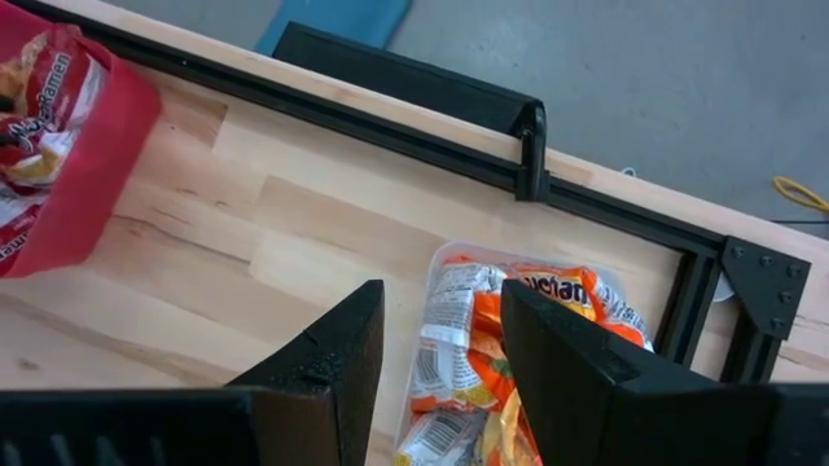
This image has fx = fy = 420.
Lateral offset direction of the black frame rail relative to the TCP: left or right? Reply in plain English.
The answer is right.
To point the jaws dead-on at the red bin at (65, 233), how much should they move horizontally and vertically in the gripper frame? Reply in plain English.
Move 11.0 inches left and 2.3 inches down.
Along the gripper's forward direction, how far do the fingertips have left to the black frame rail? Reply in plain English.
About 7.1 inches.
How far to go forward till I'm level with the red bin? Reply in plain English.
8.1 inches or so.
